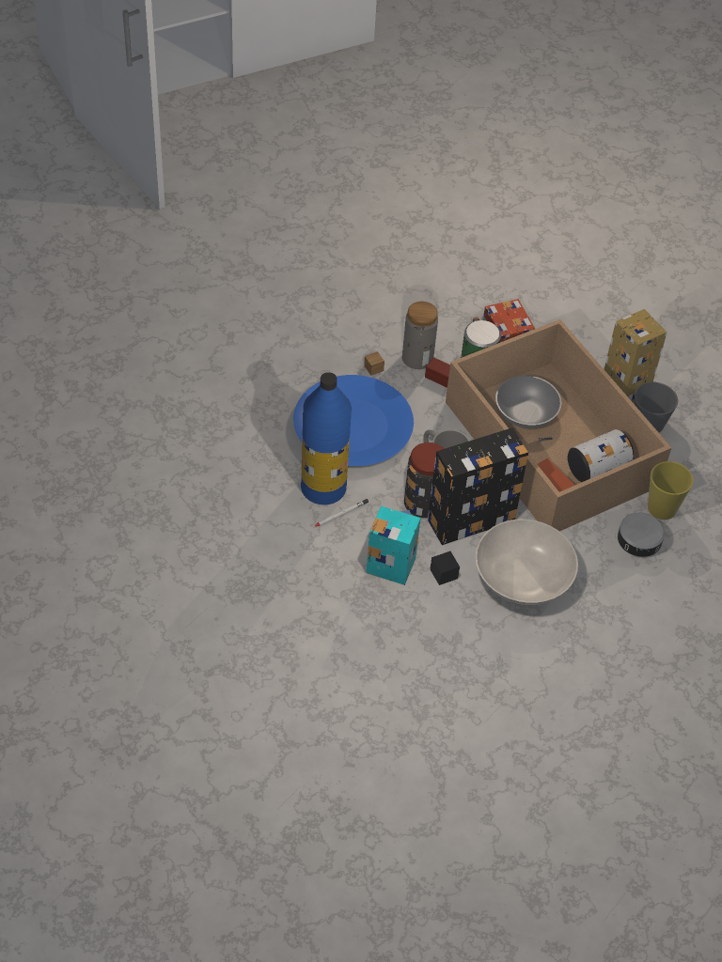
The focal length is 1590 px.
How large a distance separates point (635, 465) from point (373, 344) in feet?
2.094

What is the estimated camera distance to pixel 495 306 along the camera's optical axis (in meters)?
3.356

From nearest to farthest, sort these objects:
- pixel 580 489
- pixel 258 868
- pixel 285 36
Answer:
pixel 258 868 < pixel 580 489 < pixel 285 36

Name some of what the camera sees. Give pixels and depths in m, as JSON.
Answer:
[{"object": "can", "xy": [640, 535], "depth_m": 2.987}, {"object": "box", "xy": [392, 545], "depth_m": 2.852}]

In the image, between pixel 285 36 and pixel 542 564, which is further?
pixel 285 36

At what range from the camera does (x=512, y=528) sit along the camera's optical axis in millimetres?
2984

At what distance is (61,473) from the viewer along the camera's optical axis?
3.058m

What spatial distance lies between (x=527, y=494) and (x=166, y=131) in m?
1.321

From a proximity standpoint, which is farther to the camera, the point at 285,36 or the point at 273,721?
the point at 285,36

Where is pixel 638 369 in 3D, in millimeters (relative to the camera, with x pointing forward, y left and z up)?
(3124, -546, 219)

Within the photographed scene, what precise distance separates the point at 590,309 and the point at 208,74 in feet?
3.737

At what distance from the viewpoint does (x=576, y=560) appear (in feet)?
9.599

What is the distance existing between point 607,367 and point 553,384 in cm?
12.8

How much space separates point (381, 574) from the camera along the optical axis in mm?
2932

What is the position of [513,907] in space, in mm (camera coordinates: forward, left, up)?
(2551, -245, -684)

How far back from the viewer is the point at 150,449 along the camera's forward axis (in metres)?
3.107

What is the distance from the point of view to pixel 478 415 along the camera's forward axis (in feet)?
10.184

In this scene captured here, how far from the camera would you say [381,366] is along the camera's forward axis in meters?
3.250
